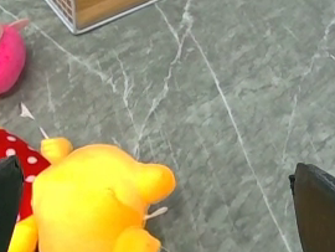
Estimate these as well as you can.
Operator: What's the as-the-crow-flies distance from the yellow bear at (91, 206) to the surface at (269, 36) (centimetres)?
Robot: 34.3 centimeters
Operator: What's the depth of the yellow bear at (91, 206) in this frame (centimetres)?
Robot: 37.0 centimeters
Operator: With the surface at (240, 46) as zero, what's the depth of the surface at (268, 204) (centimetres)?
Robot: -11.6 centimeters
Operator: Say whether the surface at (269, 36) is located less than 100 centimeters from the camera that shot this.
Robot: Yes
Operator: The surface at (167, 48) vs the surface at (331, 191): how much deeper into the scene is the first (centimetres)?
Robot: 46.2 centimeters
